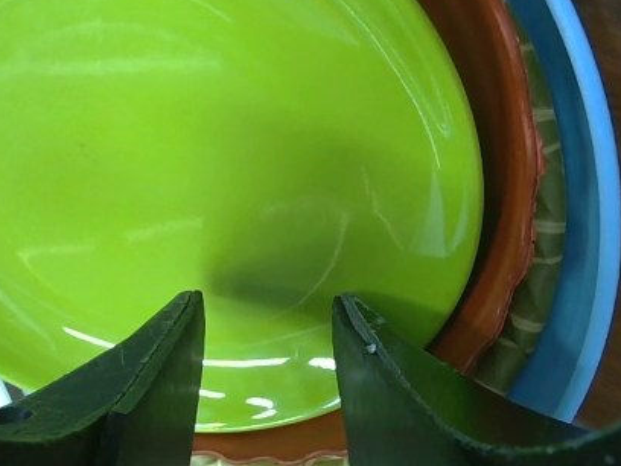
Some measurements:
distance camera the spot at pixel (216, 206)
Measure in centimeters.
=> 14.1
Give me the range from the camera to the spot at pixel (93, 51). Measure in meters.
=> 0.127
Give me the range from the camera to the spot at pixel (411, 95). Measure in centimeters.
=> 10.6
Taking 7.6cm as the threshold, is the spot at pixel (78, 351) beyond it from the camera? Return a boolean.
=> True
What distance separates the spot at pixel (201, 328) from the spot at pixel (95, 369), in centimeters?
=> 4.8
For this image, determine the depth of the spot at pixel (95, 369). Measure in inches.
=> 3.6
